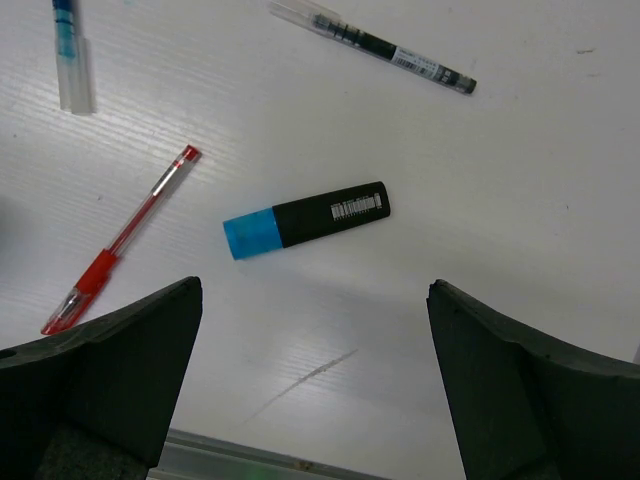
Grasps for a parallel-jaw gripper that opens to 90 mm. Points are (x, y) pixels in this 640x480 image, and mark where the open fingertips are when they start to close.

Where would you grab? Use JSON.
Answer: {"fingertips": [[299, 181], [318, 254]]}

